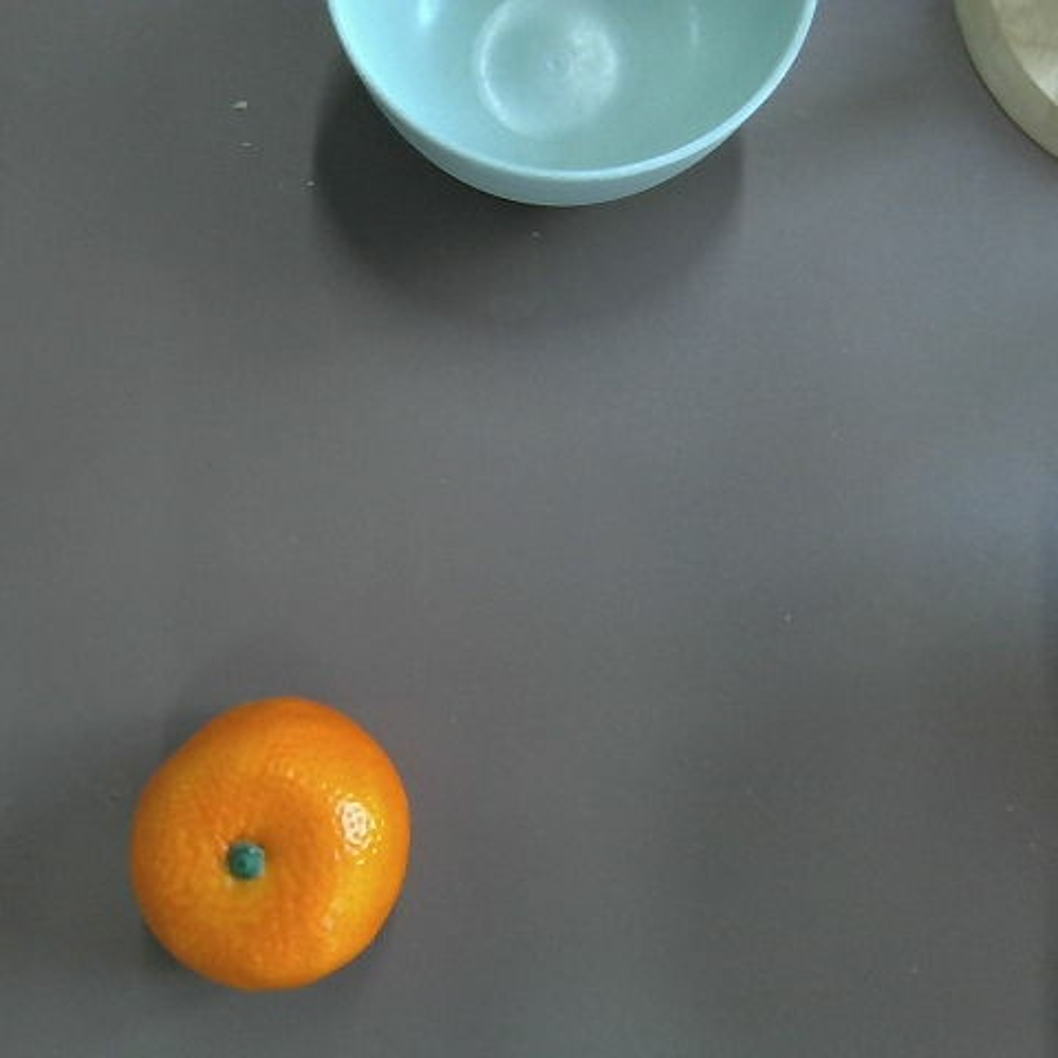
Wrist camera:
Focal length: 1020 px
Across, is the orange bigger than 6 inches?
no
